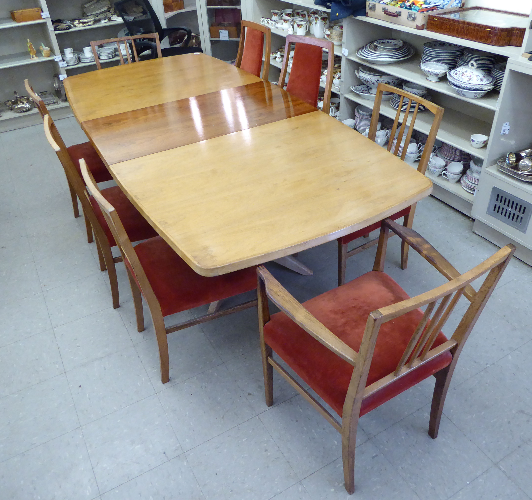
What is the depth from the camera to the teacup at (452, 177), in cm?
266.0
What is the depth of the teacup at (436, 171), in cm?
273.8
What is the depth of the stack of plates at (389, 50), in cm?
287.7
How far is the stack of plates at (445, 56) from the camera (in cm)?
259.6
